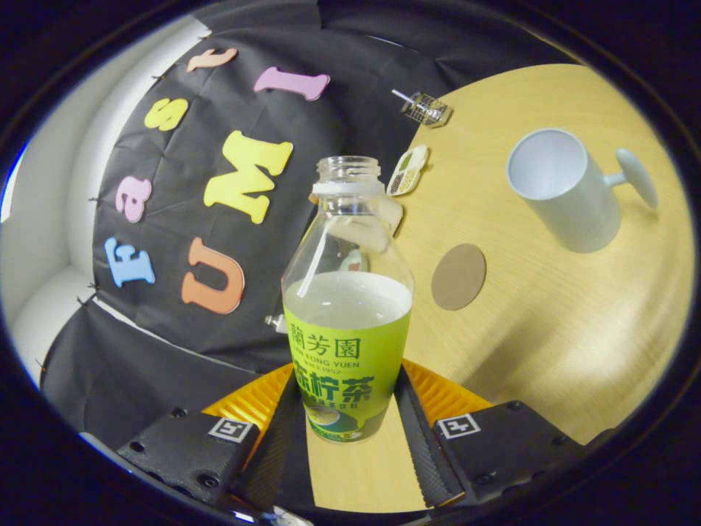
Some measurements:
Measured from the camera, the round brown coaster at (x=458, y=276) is 30.0cm away.
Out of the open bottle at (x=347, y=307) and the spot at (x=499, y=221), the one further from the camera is the spot at (x=499, y=221).
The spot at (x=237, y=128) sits 69.2cm from the camera.
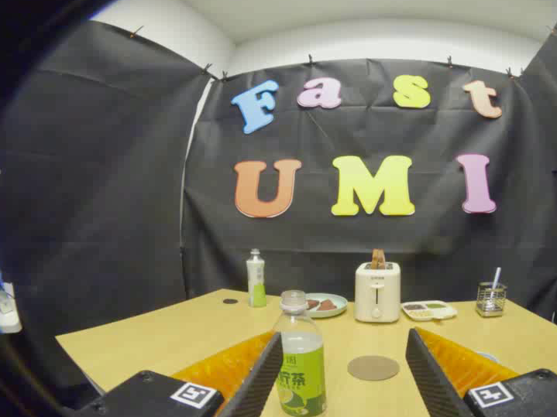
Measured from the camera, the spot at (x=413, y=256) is 88.1cm away.
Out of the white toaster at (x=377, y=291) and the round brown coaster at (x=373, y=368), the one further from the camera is the white toaster.
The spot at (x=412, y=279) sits 86.2cm from the camera.
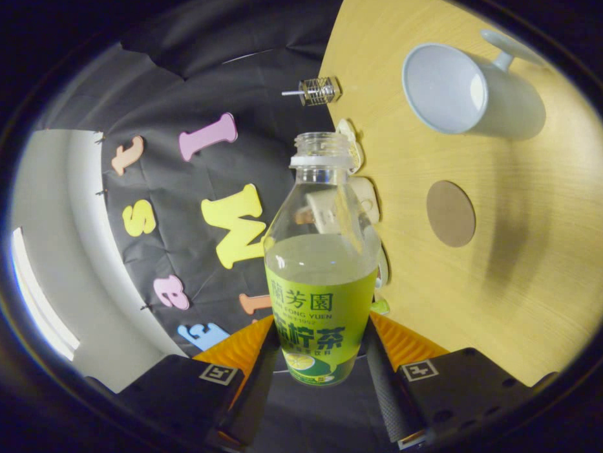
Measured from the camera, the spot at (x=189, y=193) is 86.3cm away.
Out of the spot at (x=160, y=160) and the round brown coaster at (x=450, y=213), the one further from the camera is the spot at (x=160, y=160).
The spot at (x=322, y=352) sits 10.1cm from the camera.
